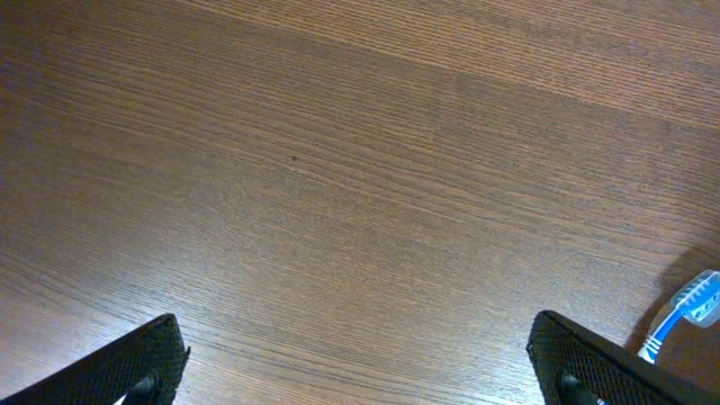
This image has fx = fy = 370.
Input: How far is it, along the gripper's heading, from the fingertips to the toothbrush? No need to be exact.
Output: roughly 125 mm
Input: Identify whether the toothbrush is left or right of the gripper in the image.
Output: right
